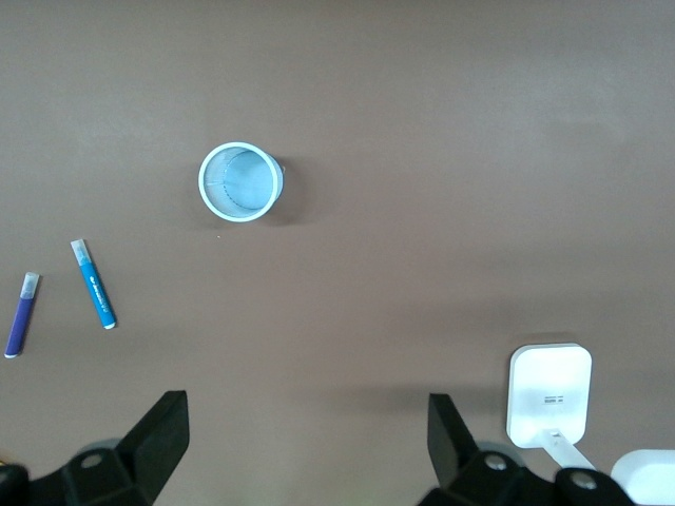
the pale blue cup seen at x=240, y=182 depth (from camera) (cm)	54.9
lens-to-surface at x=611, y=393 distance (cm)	63.7
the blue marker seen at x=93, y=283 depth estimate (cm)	57.1
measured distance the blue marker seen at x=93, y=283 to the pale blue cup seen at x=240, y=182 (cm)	25.5
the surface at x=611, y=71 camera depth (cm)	54.6
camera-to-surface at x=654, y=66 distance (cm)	54.7
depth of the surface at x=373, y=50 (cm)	53.1
